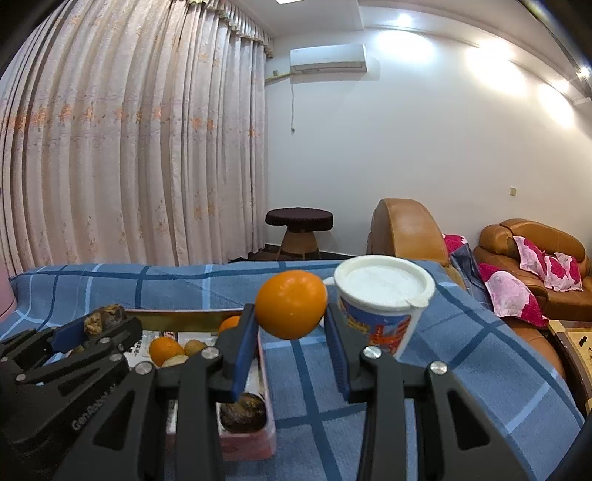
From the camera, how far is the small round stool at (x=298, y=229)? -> 201 cm
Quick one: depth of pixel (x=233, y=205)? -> 205 cm
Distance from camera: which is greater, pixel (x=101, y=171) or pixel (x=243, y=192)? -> Pixel (x=243, y=192)
